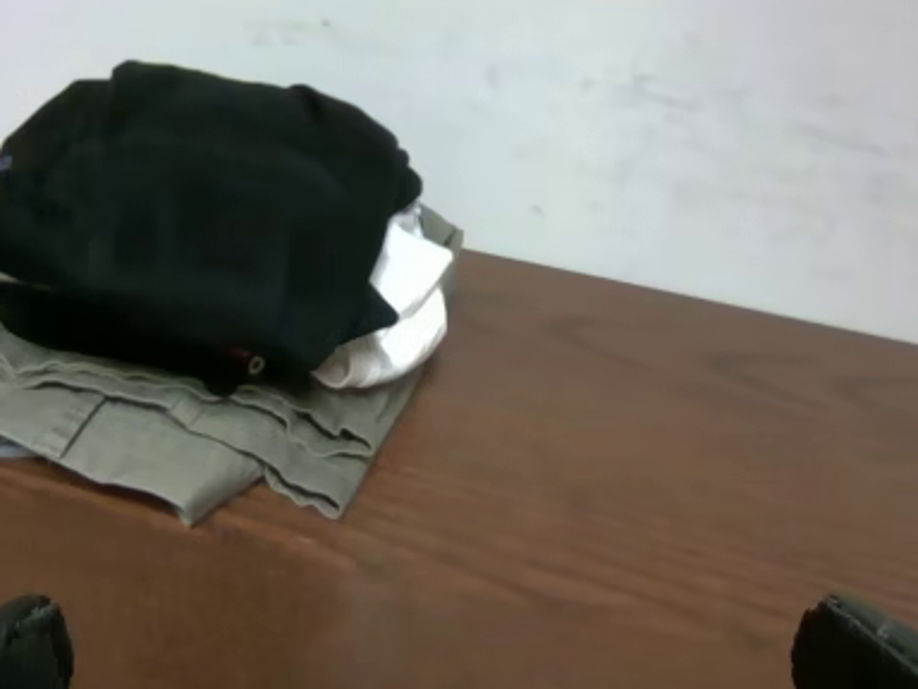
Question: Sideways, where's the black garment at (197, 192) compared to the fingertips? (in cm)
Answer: left: 11.0 centimetres

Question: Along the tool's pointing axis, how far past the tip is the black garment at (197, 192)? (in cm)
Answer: ~27.7 centimetres

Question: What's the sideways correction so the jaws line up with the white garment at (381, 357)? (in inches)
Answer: left: 1.1 inches

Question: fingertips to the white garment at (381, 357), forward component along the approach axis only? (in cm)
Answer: ~26.8 centimetres

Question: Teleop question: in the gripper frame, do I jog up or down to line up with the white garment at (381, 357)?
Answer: down

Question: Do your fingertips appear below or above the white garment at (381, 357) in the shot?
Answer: below

